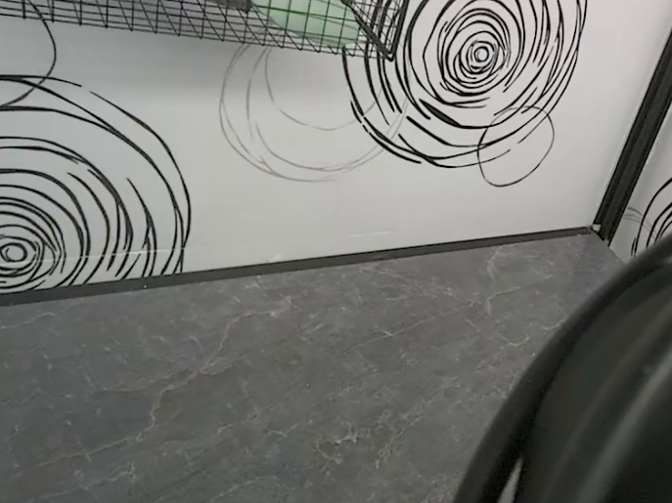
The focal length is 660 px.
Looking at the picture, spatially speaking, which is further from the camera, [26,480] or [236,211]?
[236,211]

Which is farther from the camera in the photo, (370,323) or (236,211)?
(236,211)

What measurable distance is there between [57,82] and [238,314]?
0.250m

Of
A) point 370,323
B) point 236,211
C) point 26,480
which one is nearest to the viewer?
point 26,480

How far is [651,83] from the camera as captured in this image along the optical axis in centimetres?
85.6

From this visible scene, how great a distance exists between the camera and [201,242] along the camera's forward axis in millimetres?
779

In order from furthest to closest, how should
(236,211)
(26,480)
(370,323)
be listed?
(236,211), (370,323), (26,480)

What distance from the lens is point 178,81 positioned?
2.211 ft

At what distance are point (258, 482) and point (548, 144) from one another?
0.554 metres

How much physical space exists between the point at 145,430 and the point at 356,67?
14.94 inches

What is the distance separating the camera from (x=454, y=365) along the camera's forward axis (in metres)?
0.689

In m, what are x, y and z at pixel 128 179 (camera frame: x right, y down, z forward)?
(-0.188, -0.068, 0.714)

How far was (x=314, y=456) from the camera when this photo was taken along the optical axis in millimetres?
590

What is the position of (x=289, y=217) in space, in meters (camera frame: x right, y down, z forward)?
(-0.045, -0.038, 0.795)

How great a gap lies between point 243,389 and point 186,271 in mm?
195

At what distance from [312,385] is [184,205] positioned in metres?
0.230

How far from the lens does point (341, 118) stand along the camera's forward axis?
2.453 ft

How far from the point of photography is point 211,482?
1.849ft

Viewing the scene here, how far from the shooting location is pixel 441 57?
739 millimetres

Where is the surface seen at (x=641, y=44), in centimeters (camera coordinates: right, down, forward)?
(41.5, -26.6, 81.4)

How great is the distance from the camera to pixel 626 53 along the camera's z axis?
32.13 inches

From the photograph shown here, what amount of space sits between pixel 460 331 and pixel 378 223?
18.0 cm
